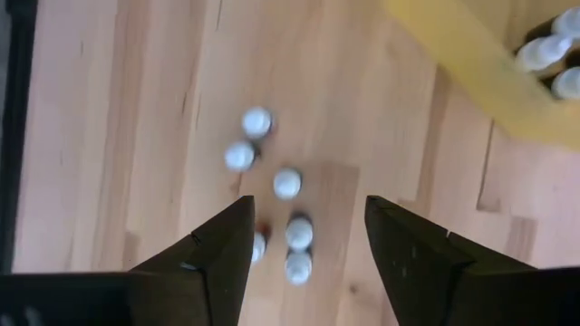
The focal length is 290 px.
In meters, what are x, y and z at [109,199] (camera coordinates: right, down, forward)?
(-0.146, 0.030, 0.239)

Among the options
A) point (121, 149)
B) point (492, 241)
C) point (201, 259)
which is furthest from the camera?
point (121, 149)

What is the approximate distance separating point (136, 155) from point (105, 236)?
0.073m

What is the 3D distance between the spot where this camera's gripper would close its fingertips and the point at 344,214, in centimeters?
12.0

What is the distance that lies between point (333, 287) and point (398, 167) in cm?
10.4

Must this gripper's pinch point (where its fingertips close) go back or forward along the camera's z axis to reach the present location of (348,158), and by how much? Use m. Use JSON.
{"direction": "forward", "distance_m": 0.112}

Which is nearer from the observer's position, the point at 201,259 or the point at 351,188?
the point at 201,259

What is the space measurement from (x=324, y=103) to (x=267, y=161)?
6.1 centimetres

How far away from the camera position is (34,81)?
0.240m

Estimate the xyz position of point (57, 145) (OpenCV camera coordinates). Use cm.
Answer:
(-19.0, -1.5, 24.0)

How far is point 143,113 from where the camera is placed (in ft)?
0.764

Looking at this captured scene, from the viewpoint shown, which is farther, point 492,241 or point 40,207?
point 40,207

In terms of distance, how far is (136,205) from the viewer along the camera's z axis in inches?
9.32

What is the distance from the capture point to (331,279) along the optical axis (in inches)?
8.90

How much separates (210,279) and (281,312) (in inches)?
7.65

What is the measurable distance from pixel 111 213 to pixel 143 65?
0.122m

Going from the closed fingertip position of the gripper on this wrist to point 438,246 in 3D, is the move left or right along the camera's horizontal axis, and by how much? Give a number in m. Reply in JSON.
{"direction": "right", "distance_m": 0.025}

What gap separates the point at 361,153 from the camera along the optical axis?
0.220 metres

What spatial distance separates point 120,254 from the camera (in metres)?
0.240

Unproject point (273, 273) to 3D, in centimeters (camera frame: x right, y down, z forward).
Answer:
(-1.2, 8.6, 23.0)

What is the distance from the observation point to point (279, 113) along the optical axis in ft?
0.735

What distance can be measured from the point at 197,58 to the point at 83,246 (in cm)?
18.1

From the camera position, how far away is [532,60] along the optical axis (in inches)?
6.81

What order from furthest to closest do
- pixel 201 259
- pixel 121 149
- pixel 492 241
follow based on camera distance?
1. pixel 121 149
2. pixel 492 241
3. pixel 201 259

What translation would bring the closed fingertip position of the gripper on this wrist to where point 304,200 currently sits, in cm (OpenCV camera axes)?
(0.1, 1.0, 11.6)

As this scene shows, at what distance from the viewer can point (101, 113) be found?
0.774ft

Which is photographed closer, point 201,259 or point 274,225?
point 201,259
